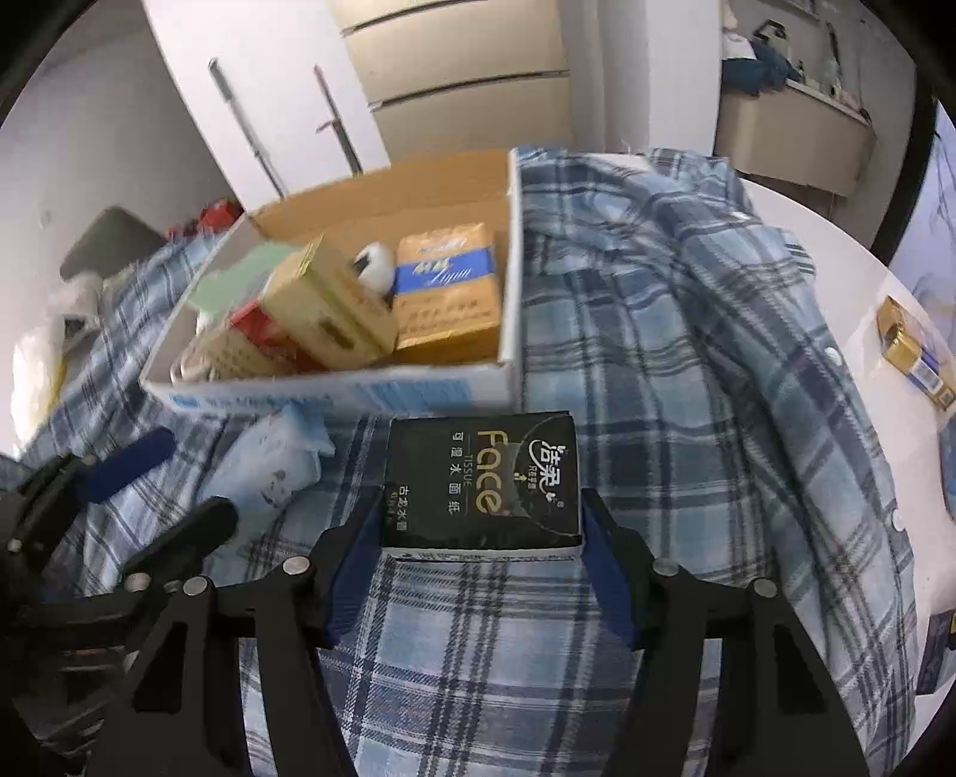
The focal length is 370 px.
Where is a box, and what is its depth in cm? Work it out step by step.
Location: (489, 486)
Endpoints: (384, 493), (578, 483)
Apparent size = sqrt((578 - 384)**2 + (493 - 483)**2) = 194 px
Actual size ~ 6.2 cm
Depth = focal length * actual size / apparent size = 370 * 6.2 / 194 = 11.8 cm
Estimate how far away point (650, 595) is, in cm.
6.7
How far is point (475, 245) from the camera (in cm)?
19.0
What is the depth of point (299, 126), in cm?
108.4
